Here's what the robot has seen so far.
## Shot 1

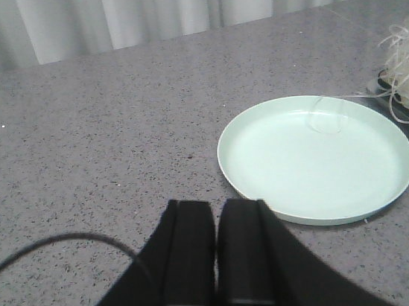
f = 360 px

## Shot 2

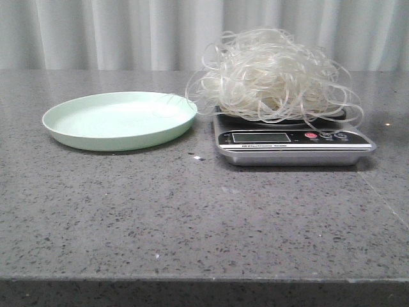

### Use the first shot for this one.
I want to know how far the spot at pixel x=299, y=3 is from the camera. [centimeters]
70.7 cm

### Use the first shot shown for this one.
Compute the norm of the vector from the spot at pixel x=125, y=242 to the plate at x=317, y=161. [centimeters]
19.8 cm

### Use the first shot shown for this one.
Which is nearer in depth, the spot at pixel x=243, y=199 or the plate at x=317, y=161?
the spot at pixel x=243, y=199

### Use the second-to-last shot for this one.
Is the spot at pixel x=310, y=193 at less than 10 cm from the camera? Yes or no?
no

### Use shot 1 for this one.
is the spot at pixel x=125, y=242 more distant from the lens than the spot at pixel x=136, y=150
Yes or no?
no

